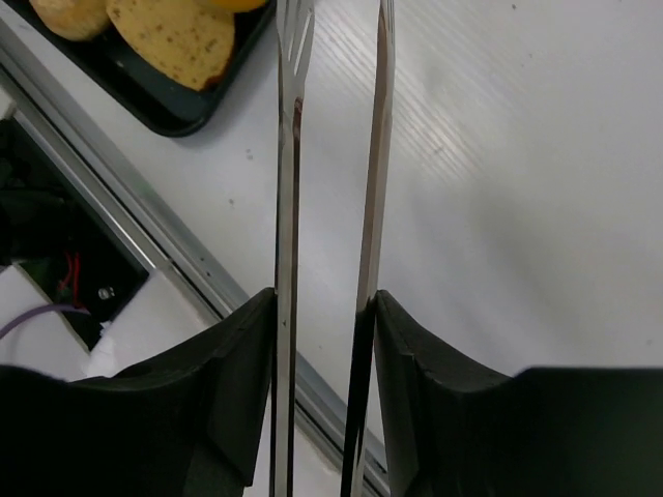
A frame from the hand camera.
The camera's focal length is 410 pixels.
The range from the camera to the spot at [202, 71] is 28.7 cm.
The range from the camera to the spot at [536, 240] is 26.7 cm.
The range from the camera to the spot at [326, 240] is 30.6 cm.
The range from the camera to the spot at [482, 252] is 27.7 cm.
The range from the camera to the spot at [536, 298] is 27.2 cm.
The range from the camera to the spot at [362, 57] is 28.1 cm.
